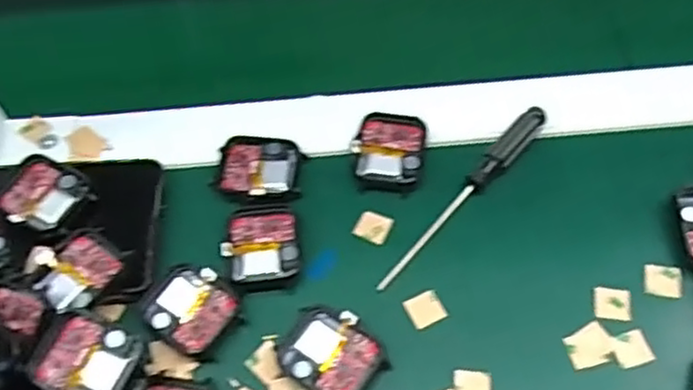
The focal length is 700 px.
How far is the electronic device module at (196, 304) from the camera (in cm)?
33.5
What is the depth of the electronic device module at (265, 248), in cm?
34.9
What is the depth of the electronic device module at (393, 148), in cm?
37.7
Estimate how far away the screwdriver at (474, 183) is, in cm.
35.9
